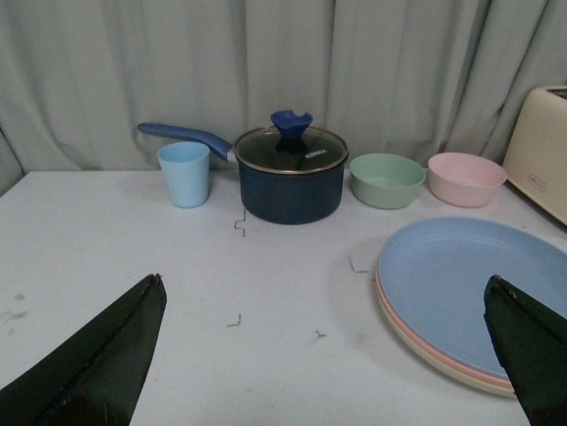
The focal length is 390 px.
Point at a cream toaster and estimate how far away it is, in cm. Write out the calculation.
Position in the image: (550, 154)
Edges: (549, 88), (549, 213)
Size in pixels = 213 − 88 = 125 px
Physical size ≈ 19.6 cm
Depth = focal length × physical size / size in pixels = 390 × 19.6 / 125 = 61.2 cm
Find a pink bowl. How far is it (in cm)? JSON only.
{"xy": [468, 189], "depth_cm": 59.2}
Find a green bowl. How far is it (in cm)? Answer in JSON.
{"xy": [382, 175], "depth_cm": 67.1}
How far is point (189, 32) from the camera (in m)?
0.55
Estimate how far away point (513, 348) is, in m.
0.09
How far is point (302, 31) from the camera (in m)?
0.56
